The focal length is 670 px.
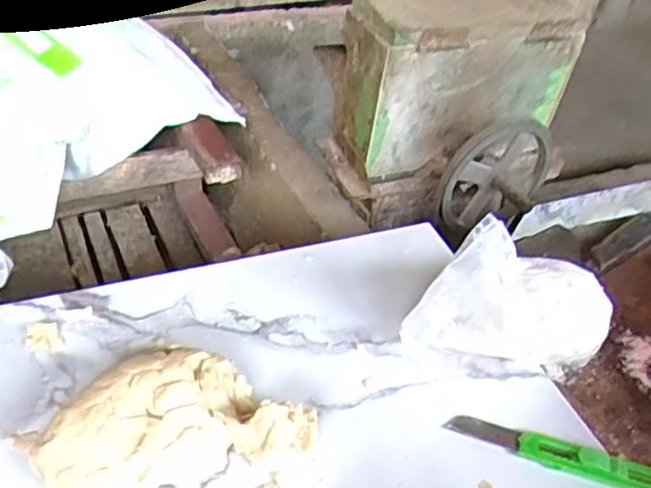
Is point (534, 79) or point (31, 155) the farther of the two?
point (534, 79)

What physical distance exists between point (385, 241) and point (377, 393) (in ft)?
0.590

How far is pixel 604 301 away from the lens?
53.5 cm

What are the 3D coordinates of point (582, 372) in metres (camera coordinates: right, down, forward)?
(0.220, 0.110, 0.564)

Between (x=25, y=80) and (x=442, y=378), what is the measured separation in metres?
0.673

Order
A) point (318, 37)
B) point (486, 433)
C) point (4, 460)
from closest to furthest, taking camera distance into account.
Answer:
point (4, 460) → point (486, 433) → point (318, 37)

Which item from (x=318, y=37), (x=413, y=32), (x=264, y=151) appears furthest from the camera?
(x=318, y=37)

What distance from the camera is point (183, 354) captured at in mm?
455

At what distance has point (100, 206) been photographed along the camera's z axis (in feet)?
4.068

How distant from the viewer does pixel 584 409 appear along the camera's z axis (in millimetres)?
531

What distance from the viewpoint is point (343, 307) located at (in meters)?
0.588

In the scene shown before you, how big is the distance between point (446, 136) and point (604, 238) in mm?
401

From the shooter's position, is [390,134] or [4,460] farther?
[390,134]

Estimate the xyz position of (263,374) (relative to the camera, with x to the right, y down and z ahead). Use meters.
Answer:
(-0.049, 0.103, 0.522)

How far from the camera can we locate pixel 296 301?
0.582m

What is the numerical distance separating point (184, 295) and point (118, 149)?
0.529 m

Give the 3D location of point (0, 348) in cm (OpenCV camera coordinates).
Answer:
(-24.9, 8.0, 51.5)

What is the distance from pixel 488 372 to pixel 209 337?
229mm

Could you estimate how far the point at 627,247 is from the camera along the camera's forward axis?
66.8 centimetres

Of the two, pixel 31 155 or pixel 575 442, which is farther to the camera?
pixel 31 155

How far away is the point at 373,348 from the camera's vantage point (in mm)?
548

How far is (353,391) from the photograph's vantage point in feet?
1.688

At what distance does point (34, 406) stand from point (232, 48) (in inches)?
49.13
